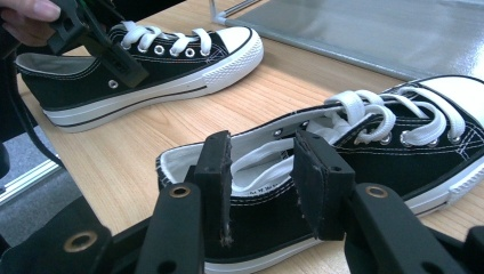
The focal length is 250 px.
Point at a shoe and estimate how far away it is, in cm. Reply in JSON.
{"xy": [195, 64], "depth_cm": 26.6}
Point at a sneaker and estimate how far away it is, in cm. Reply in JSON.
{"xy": [405, 134], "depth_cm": 14.7}
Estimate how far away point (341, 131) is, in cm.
13.1
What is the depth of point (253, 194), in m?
0.128
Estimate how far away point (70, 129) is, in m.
0.268
